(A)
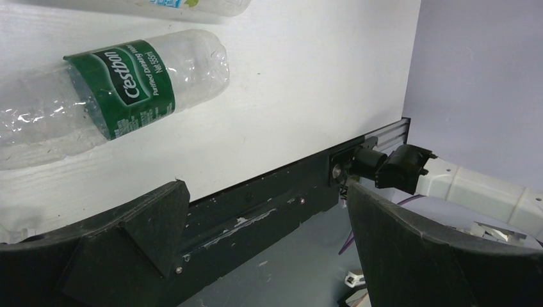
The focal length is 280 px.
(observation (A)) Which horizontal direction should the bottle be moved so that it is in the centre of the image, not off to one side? Right
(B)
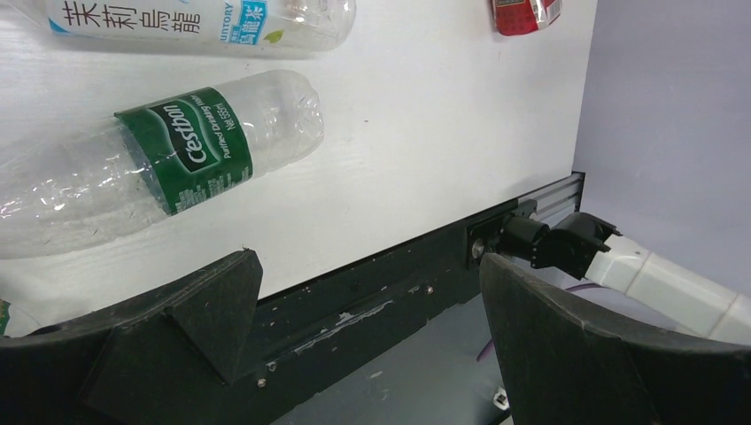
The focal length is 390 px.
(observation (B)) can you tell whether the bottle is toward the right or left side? Left
